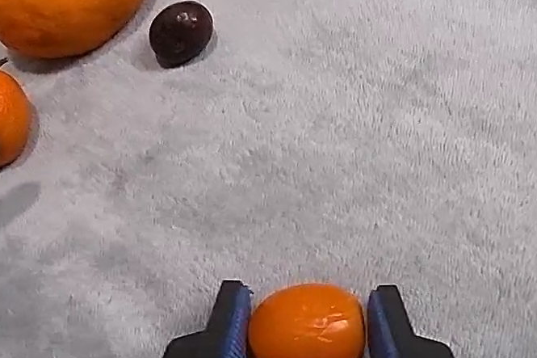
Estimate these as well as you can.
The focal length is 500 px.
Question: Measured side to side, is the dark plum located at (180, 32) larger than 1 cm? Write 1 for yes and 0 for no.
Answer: 1

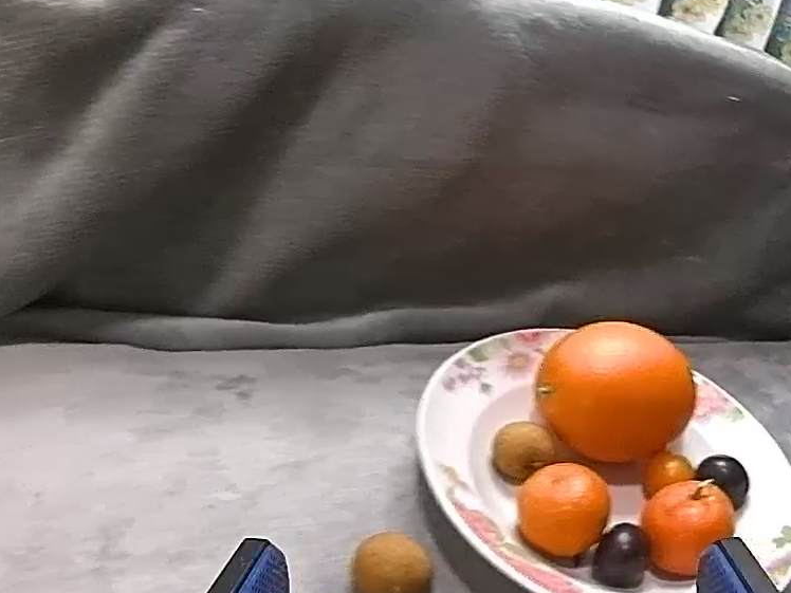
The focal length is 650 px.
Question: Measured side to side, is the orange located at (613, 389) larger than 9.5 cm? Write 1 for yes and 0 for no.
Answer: 0

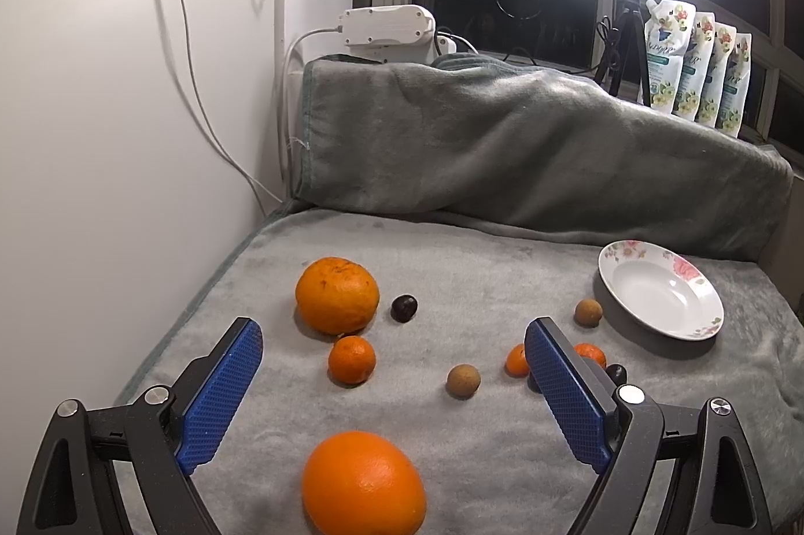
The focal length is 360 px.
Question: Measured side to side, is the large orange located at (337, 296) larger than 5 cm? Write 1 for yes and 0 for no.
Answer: 1

